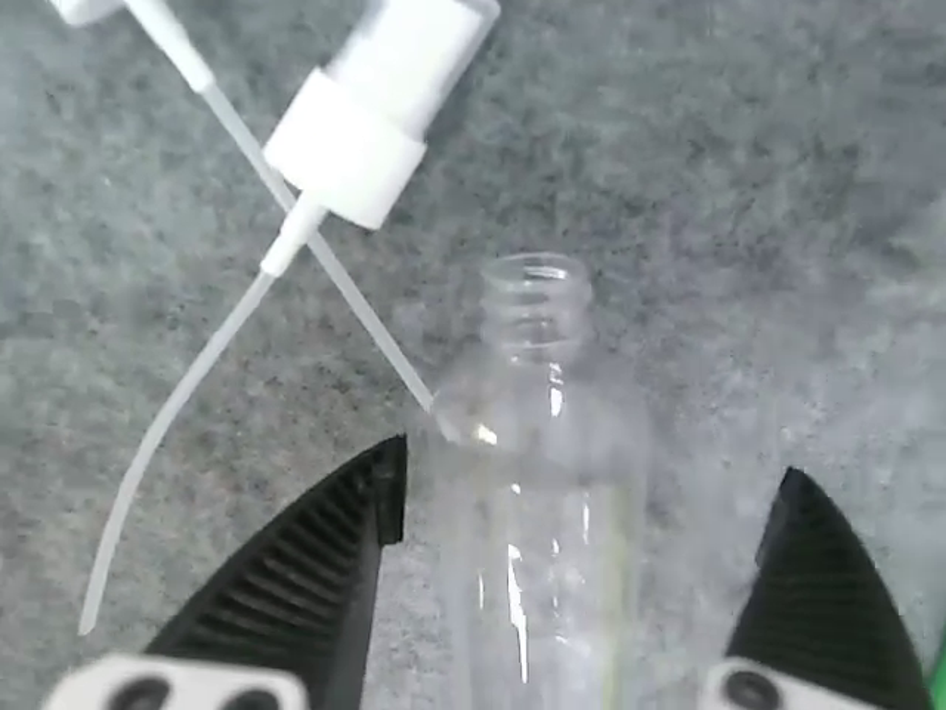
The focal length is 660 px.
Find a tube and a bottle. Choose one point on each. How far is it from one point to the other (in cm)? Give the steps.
Tube: pixel (257, 289), depth ≈ 13.9 cm
Bottle: pixel (537, 440), depth ≈ 15.4 cm
Difference across the image ≈ 6.8 cm
Depth difference = 15.4 - 13.9 = 1.5 cm
Distance = √(difference across the image² + depth difference²) = √(6.8² + 1.5²) = 7.0 cm
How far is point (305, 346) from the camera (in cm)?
14.5
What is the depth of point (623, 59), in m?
0.12
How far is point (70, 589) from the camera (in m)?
0.17
